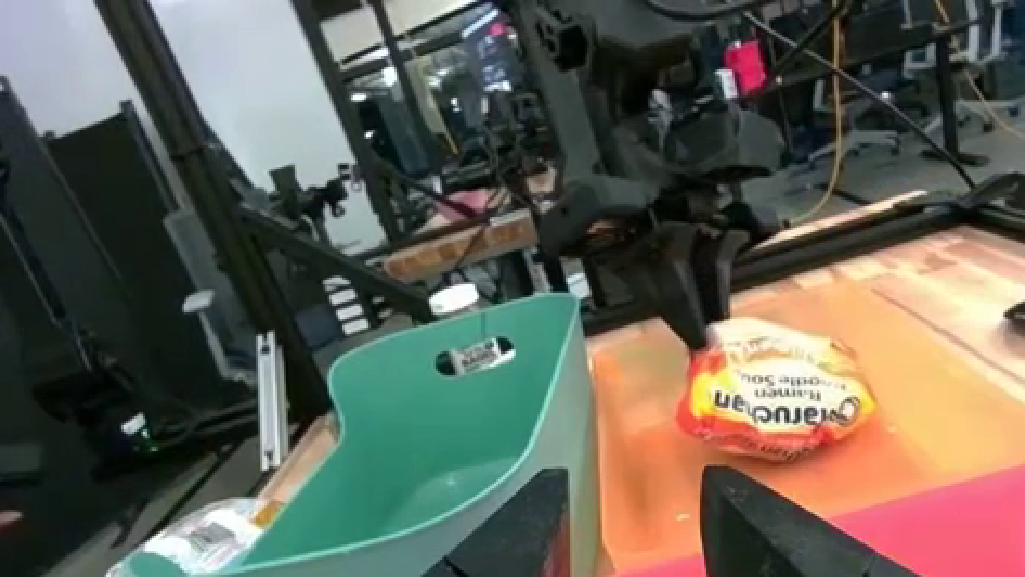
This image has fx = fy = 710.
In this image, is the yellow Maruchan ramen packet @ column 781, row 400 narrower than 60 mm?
No
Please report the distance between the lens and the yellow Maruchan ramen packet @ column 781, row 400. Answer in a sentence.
The camera is 416 mm from the yellow Maruchan ramen packet @ column 781, row 400.
